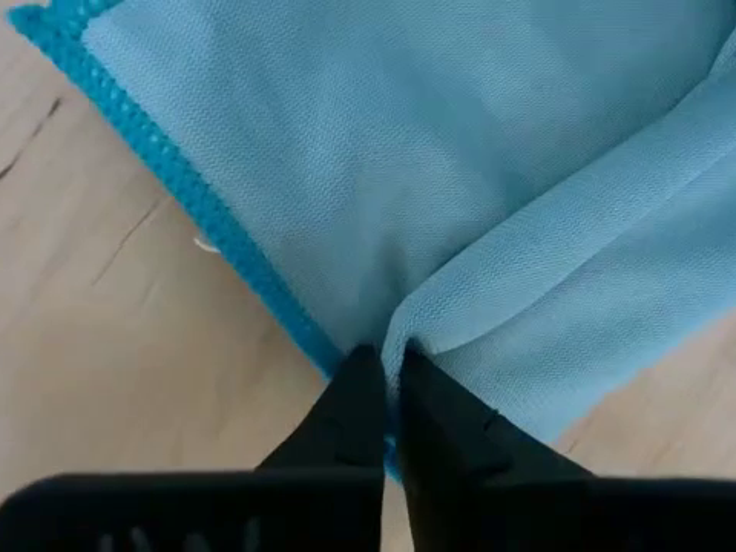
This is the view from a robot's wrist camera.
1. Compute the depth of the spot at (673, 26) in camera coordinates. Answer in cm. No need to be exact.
approximately 12 cm
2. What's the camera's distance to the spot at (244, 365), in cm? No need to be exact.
approximately 11 cm
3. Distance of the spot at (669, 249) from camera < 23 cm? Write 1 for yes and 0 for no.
1
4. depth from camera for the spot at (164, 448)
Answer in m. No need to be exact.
approximately 0.10 m
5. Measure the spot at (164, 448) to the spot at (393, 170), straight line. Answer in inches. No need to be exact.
approximately 3 in
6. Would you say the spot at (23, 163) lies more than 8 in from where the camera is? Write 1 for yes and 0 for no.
0
